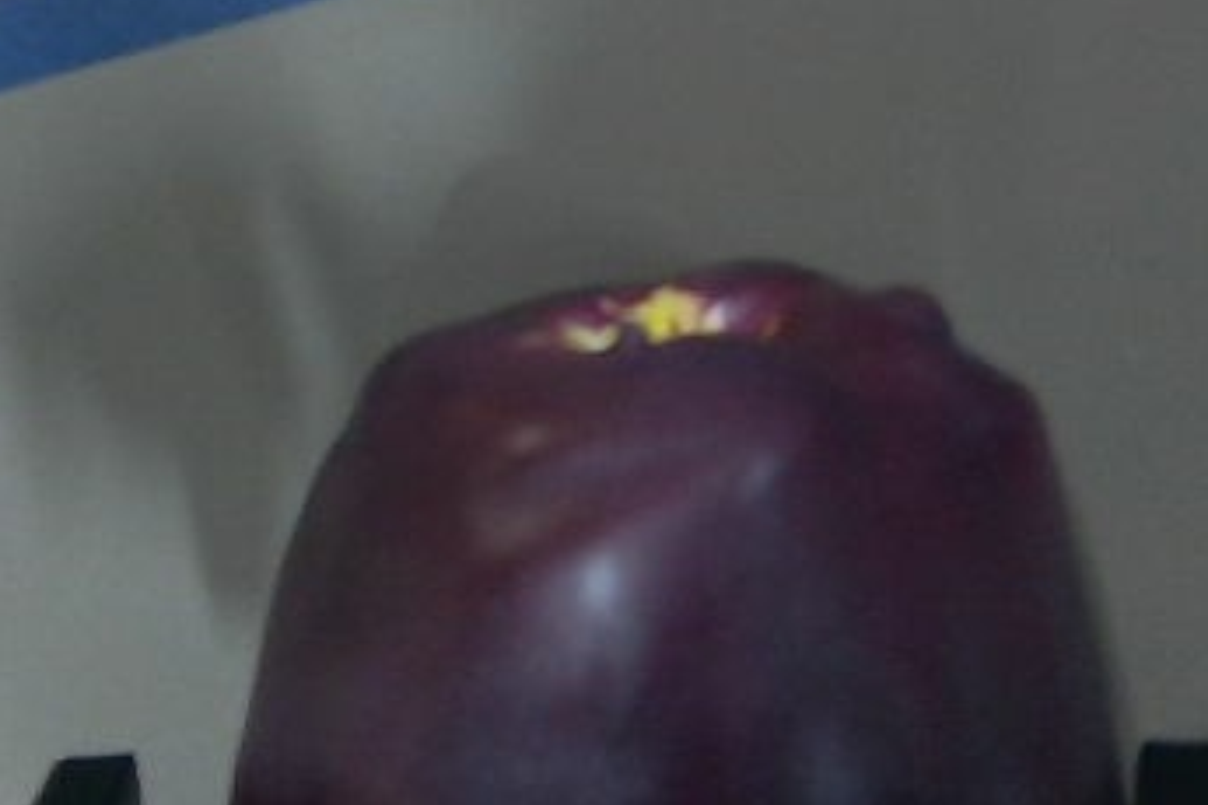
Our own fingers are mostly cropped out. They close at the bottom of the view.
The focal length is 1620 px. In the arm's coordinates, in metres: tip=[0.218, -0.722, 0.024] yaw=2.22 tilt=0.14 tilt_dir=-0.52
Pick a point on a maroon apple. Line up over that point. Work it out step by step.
Maroon apple: pixel (684, 684)
Spot straight below the gripper: (629, 784)
Offset right in the image ≈ 0.006 m
Offset up in the image ≈ 0.023 m
Image right, in the arm's axes = (cos(yaw), sin(yaw)) = (cos(2.22), sin(2.22)) = (-0.605, 0.797)
Image up, in the arm's axes = (-sin(yaw), cos(yaw)) = (-0.797, -0.605)
Move = offset right × image right + offset up × image up = 0.006 × (-0.605, 0.797) + 0.023 × (-0.797, -0.605) = (-0.022, -0.009) m
Goal = tip + move = (0.218, -0.722) + (-0.022, -0.009) = (0.196, -0.731) m
Length of the move = √((-0.022)² + (-0.009)²) = 0.024 m
Lined up before moving (within 0.02 m)? 0.024 ≥ 0.02, so no
